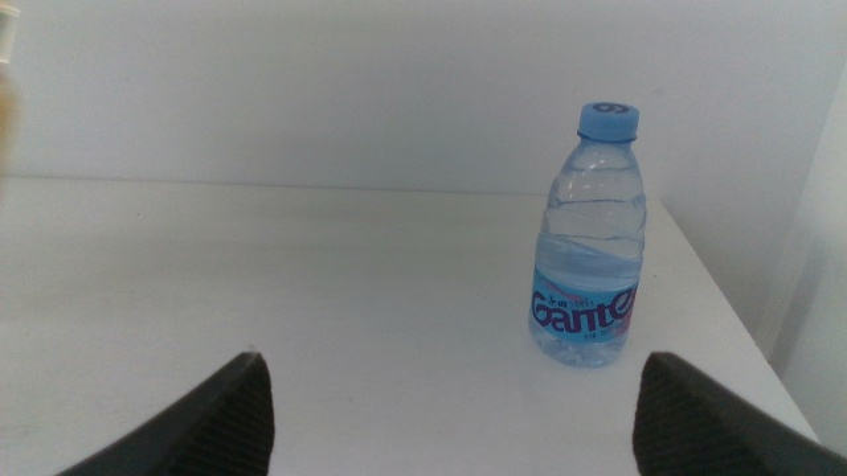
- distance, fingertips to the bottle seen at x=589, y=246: 0.254 m
